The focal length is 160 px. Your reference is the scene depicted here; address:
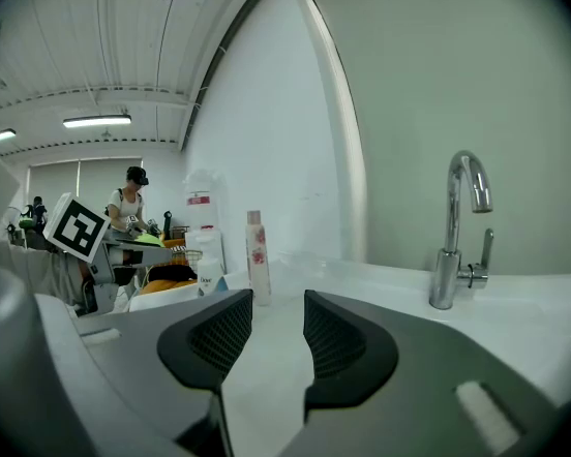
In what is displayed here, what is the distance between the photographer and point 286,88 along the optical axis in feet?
1.600

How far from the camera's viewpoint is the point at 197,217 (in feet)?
3.752

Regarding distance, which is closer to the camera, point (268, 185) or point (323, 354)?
point (323, 354)

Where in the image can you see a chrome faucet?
(445, 279)

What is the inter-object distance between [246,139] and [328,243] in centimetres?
70.3

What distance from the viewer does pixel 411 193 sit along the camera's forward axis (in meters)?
0.393

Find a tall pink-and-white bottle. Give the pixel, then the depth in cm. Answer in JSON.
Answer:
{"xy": [257, 250], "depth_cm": 33.0}

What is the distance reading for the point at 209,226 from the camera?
1.201 m

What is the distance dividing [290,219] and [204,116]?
6.334 feet

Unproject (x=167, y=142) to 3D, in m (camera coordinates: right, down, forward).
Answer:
(-2.837, -2.022, 2.825)

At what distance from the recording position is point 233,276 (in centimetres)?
45.7

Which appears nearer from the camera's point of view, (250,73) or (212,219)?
(250,73)

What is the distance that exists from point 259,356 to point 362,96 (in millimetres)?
772

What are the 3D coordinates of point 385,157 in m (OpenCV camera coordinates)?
(0.326, -0.222, 0.428)

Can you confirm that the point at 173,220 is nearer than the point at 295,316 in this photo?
No

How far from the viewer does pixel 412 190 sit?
0.389 meters

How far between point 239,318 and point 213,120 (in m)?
1.688

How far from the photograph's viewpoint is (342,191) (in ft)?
1.369

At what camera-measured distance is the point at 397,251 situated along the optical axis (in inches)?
17.67
